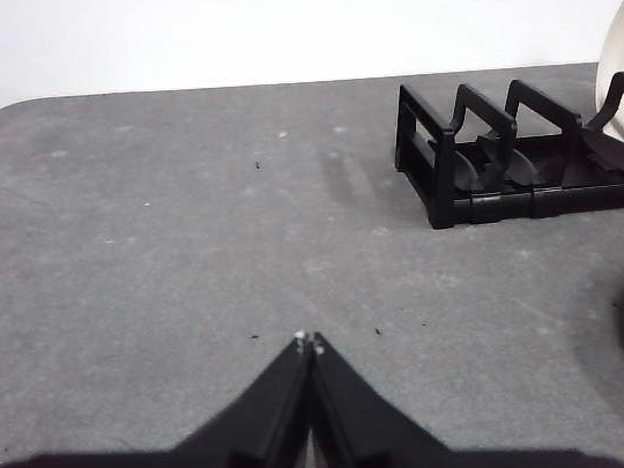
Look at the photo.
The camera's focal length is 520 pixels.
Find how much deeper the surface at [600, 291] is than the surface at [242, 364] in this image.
In this image, the surface at [600, 291] is behind the surface at [242, 364] by roughly 4 cm.
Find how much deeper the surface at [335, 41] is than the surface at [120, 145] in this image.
In this image, the surface at [335, 41] is behind the surface at [120, 145] by roughly 16 cm.
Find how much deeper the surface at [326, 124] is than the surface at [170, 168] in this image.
In this image, the surface at [326, 124] is behind the surface at [170, 168] by roughly 9 cm.
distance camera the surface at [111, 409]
Seen from the camera, the surface at [111, 409] lies at a depth of 27 cm.
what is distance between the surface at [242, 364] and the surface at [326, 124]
The 3D distance between the surface at [242, 364] and the surface at [326, 124] comes to 37 cm.
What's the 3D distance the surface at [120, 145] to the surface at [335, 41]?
Measured point to point, the surface at [120, 145] and the surface at [335, 41] are 33 cm apart.
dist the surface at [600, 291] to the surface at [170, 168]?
The Euclidean distance from the surface at [600, 291] to the surface at [170, 168] measures 38 cm.
